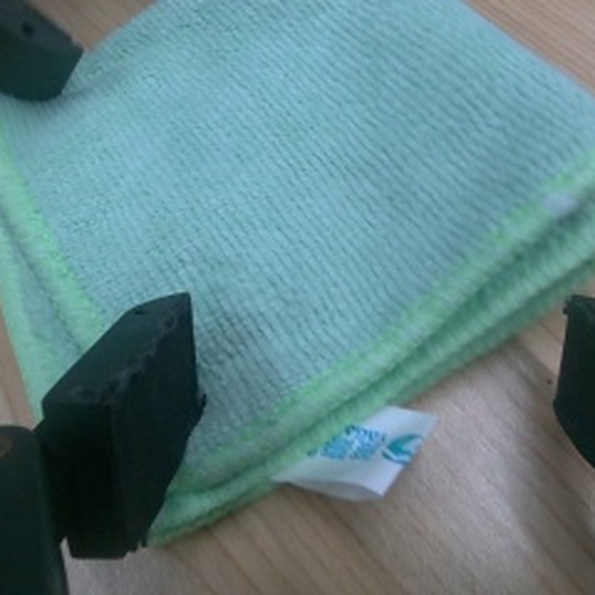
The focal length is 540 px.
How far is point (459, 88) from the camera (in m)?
0.099
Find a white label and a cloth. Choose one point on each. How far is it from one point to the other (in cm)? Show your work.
White label: at (360, 452), depth ≈ 8.8 cm
Cloth: at (303, 187), depth ≈ 10.6 cm
Difference across the image ≈ 4.8 cm
Depth difference = 10.6 - 8.8 = 1.8 cm
Straight-line distance = √(difference across the image² + depth difference²) = √(4.8² + 1.8²) = 5.1 cm
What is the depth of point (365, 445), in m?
0.089
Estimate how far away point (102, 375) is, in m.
0.066
